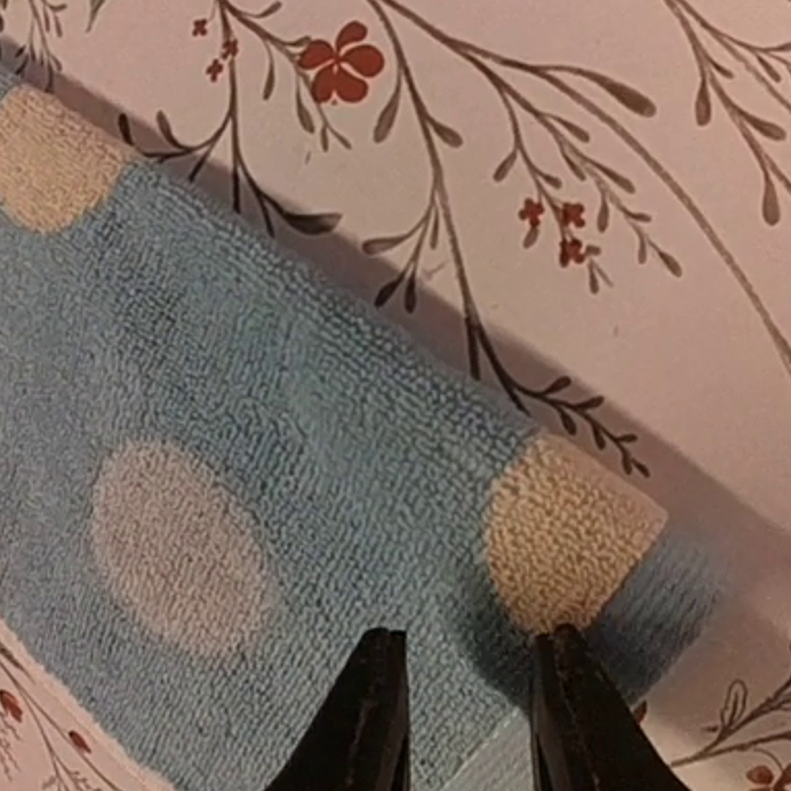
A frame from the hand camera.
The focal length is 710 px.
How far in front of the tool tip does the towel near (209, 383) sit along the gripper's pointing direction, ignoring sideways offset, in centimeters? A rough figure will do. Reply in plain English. Along the tool axis, the towel near (209, 383) sits beyond the tool tip by 4 cm.
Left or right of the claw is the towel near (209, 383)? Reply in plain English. Relative to the end effector, the towel near (209, 383) falls on the left.
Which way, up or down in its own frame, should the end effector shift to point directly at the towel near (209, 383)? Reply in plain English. For pointing at the towel near (209, 383), the required vertical shift in the tool frame is up.
